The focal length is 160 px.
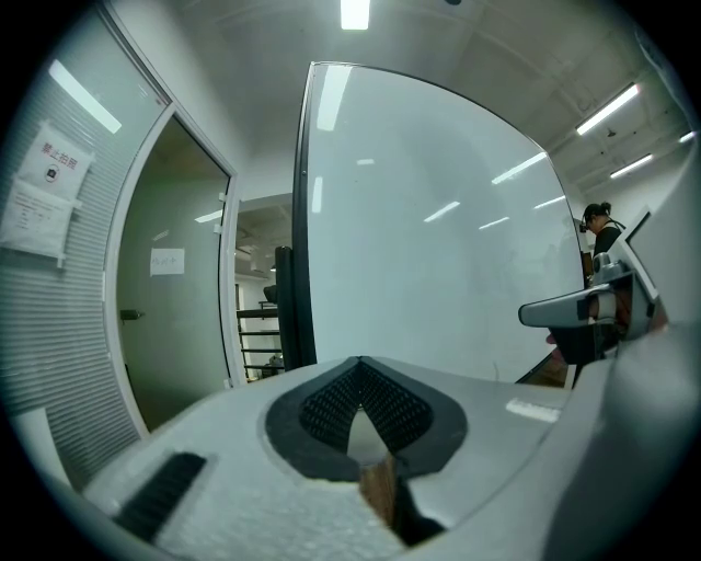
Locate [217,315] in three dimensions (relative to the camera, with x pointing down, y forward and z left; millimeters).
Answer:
(322, 1216, 1206)

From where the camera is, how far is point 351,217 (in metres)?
0.221

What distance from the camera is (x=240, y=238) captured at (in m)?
2.864

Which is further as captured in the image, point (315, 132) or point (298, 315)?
point (315, 132)

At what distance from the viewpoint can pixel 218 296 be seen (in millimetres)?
1261

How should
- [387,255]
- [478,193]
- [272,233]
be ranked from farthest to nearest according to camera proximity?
[272,233] → [478,193] → [387,255]

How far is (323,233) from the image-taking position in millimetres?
214

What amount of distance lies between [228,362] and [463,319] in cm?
176.9

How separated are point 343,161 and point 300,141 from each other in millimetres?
82

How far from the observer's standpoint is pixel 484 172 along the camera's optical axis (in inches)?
11.02

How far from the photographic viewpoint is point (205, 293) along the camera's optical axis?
1.111 m

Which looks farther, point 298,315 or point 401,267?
point 401,267

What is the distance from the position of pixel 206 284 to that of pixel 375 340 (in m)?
1.562

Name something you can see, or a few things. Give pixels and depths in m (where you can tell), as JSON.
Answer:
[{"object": "person", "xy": [599, 227]}, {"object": "whiteboard", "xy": [438, 220], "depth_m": 0.244}]

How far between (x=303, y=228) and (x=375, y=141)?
20.5cm

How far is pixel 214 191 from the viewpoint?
1.167 metres

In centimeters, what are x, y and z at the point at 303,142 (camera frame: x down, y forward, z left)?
(-22.2, 21.9, 8.0)

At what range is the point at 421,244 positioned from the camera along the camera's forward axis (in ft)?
0.770
